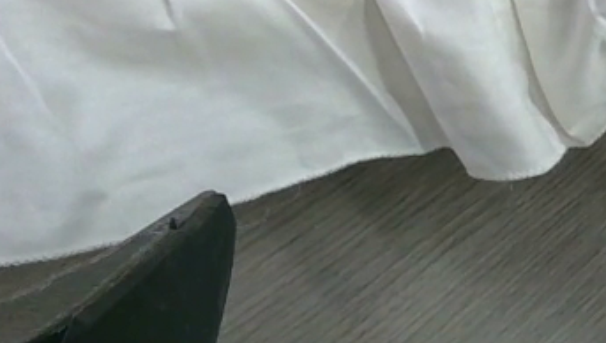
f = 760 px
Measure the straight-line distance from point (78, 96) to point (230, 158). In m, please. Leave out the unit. 0.040
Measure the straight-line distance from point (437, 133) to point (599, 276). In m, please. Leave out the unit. 0.124
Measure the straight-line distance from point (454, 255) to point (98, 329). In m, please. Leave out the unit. 0.212
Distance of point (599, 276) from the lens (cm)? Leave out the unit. 29.7
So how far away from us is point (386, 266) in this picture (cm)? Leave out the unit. 28.5
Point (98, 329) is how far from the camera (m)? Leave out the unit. 0.095
